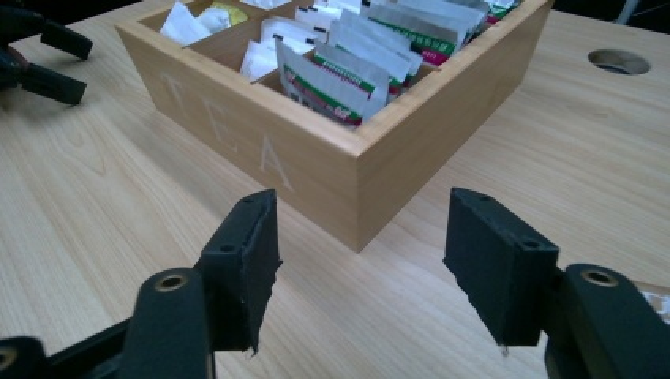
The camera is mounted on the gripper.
<question>Along the viewing direction, how far away is point x=422, y=226?
(1) 20.6 centimeters (2) 8.0 centimeters (3) 5.0 centimeters (4) 12.8 centimeters</question>
<answer>1</answer>
<question>Does the camera see point x=258, y=258 from a shorter distance than point x=263, y=21?
(1) Yes (2) No</question>
<answer>1</answer>
<question>Compare the depth of point x=29, y=29 and point x=568, y=119. Which is farther?
(1) point x=568, y=119 (2) point x=29, y=29</question>
<answer>2</answer>
<question>Estimate depth: point x=575, y=81.
(1) 14.1 centimeters (2) 9.6 centimeters (3) 20.6 centimeters (4) 30.1 centimeters</question>
<answer>4</answer>
